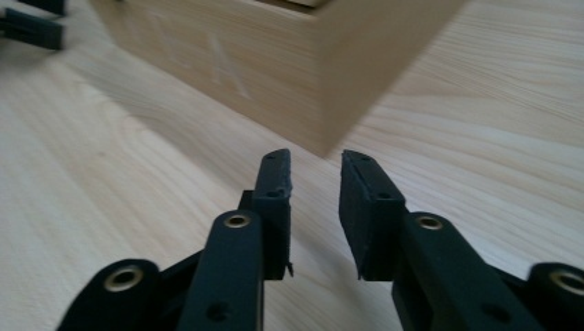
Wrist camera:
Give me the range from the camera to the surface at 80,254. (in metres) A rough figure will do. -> 0.14 metres
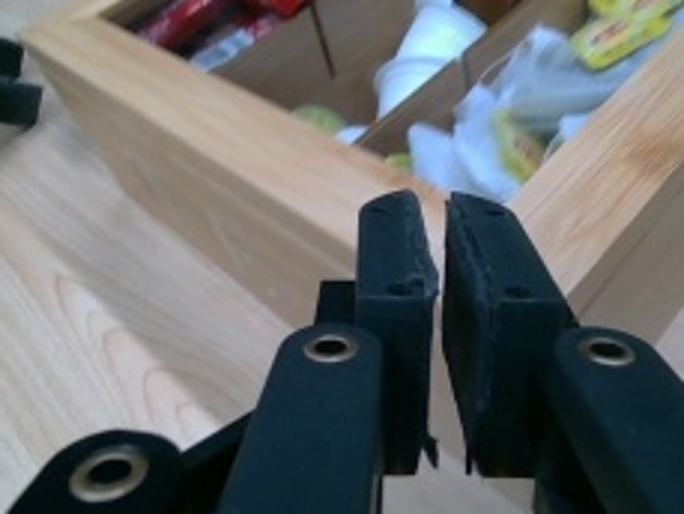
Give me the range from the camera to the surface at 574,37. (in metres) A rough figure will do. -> 0.22 metres
